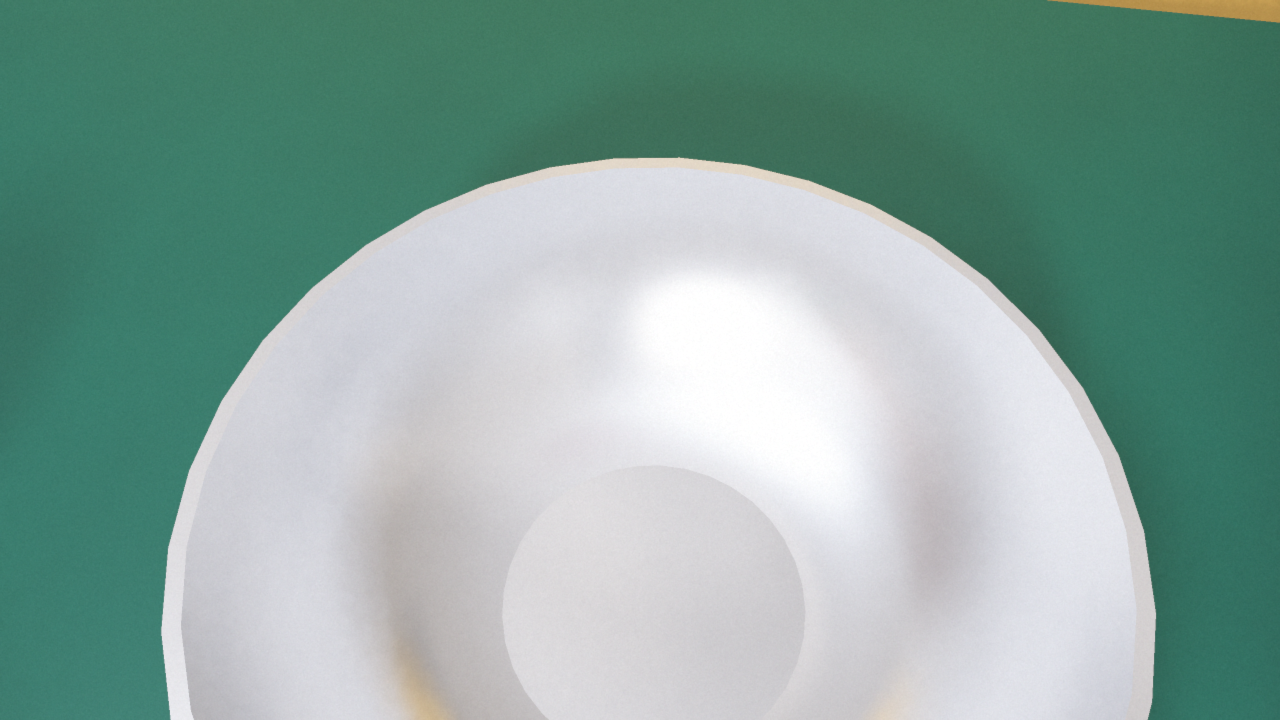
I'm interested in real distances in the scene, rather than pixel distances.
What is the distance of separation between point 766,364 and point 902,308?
0.035 m

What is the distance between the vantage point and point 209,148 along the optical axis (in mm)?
287

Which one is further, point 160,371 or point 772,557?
point 160,371

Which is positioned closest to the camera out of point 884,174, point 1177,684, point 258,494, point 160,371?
point 258,494

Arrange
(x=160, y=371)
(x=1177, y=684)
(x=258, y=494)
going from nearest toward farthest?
1. (x=258, y=494)
2. (x=1177, y=684)
3. (x=160, y=371)

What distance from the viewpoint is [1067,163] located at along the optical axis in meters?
0.284

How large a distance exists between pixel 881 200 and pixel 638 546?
0.130 meters

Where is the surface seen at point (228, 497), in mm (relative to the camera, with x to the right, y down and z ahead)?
(-75, 25, 171)

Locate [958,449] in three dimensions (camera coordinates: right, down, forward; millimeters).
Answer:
(67, 19, 199)

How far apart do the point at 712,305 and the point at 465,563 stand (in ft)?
0.269

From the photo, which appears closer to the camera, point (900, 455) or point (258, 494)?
point (258, 494)

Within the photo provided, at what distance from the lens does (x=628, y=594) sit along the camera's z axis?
207 mm

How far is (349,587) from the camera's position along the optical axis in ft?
0.628

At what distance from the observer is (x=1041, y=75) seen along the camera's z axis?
306 millimetres

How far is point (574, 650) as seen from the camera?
0.200m

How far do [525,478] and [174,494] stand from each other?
0.084 metres

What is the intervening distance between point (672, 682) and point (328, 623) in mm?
70

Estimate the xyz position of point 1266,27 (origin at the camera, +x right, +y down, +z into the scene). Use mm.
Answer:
(212, -113, 319)

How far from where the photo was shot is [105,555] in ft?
0.708

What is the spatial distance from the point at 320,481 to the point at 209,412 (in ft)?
0.204

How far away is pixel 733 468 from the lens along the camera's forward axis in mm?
223

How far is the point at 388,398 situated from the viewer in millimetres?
206

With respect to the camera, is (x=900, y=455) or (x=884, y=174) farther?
(x=884, y=174)
